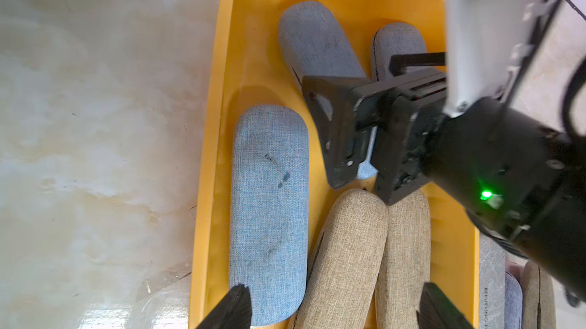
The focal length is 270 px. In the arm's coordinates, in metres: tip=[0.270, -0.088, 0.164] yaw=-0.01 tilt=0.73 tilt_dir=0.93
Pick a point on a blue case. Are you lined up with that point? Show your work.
Blue case: at (269, 211)
Where the gripper would land if lowered vertically: (257, 241)
Gap right in the image ≈ 0.008 m
Gap up in the image ≈ 0.021 m
Image right, in the arm's axes = (cos(yaw), sin(yaw)) = (cos(-0.01), sin(-0.01)) = (1.000, -0.010)
Image up, in the arm's axes = (-sin(yaw), cos(yaw)) = (0.010, 1.000)
Move = gap right × image right + gap up × image up = 0.008 × (1.000, -0.010) + 0.021 × (0.010, 1.000) = (0.008, 0.021) m
Goal = tip + move = (0.270, -0.088) + (0.008, 0.021) = (0.278, -0.067) m
Distance to move = √(0.008² + 0.021²) = 0.022 m
Lined up (within 0.02 m)? 0.022 ≥ 0.02, so no
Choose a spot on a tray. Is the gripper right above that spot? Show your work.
Tray: at (211, 169)
Where the gripper would land if lowered vertically: (257, 241)
Gap right in the image ≈ -0.034 m
Gap up in the image ≈ 0.048 m
Image right, in the arm's axes = (cos(yaw), sin(yaw)) = (cos(-0.01), sin(-0.01)) = (1.000, -0.010)
Image up, in the arm's axes = (-sin(yaw), cos(yaw)) = (0.010, 1.000)
Move = gap right × image right + gap up × image up = -0.034 × (1.000, -0.010) + 0.048 × (0.010, 1.000) = (-0.034, 0.048) m
Goal = tip + move = (0.270, -0.088) + (-0.034, 0.048) = (0.236, -0.040) m
Distance to move = √((-0.034)² + 0.048²) = 0.059 m
Lined up (within 0.02 m)? 0.059 ≥ 0.02, so no
